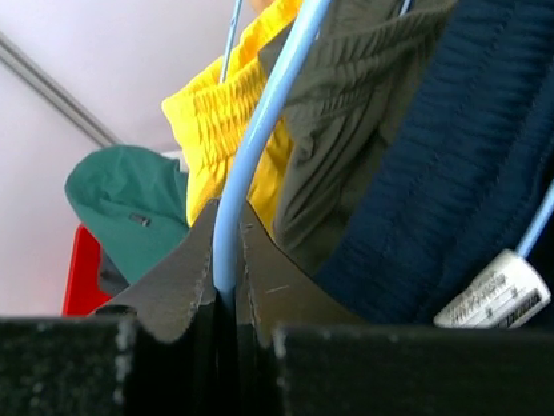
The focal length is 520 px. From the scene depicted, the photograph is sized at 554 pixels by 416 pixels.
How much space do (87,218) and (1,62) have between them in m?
0.289

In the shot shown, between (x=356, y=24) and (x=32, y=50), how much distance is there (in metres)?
0.568

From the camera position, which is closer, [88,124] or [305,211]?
[305,211]

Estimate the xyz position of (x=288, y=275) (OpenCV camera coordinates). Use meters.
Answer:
(0.002, 0.012, 0.092)

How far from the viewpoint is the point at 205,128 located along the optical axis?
1.079 feet

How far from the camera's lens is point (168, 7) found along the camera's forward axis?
62.8 centimetres

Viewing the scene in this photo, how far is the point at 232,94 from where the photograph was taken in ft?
1.094

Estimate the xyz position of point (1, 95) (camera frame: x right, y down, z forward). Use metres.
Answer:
(-0.469, -0.192, 0.832)

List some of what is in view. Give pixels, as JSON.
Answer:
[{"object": "navy waistband", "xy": [489, 115]}, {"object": "white tag", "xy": [492, 291]}]

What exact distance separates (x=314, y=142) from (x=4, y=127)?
0.758 m

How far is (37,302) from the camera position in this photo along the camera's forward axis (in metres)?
0.891

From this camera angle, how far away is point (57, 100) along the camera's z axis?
82.8 centimetres

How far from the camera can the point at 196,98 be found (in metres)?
0.326

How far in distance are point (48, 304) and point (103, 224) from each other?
0.789 ft

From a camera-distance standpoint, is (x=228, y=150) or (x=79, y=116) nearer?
(x=228, y=150)

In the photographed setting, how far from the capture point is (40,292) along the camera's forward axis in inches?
35.26

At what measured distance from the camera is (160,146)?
876 mm
